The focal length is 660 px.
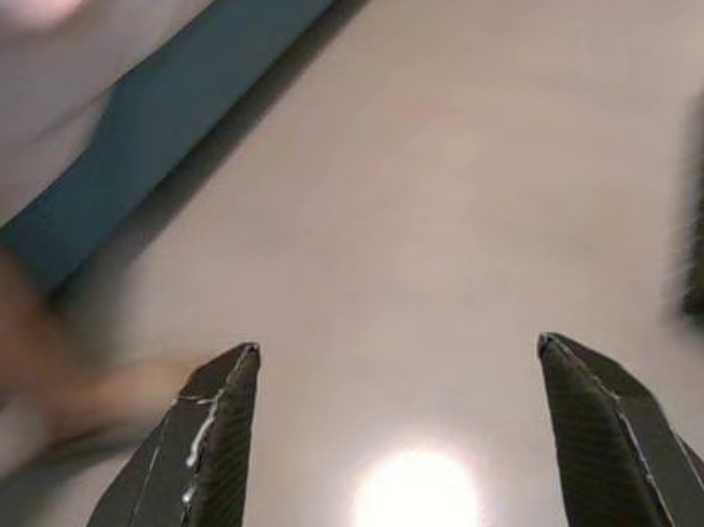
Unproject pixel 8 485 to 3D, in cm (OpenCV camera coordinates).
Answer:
(-42.3, 27.4, 81.4)

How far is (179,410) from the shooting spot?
89 millimetres

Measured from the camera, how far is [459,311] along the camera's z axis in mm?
929

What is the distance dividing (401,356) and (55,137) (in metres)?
0.51

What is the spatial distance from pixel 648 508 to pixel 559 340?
4.5 cm

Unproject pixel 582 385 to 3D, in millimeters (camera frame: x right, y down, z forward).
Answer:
(34, 18, 96)

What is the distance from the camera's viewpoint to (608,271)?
0.97 meters

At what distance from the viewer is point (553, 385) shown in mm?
114

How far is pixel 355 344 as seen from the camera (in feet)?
2.96

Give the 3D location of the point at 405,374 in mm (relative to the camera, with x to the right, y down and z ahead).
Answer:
(70, 146, 871)

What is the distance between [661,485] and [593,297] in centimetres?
91.9

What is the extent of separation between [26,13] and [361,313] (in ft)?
1.80

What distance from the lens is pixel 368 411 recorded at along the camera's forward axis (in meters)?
0.84

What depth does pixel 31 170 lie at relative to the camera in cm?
75.9

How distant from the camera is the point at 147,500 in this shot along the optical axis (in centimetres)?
7.5

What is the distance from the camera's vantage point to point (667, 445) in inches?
3.16

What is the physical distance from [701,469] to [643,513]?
0.033ft

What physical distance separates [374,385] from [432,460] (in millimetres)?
122
